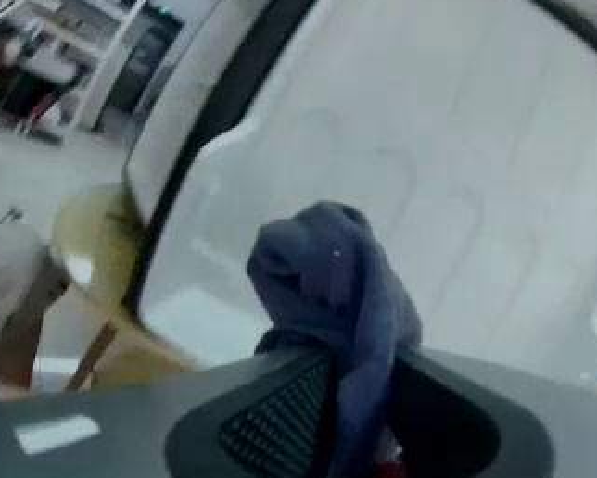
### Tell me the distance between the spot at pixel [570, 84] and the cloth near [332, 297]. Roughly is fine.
25 centimetres.

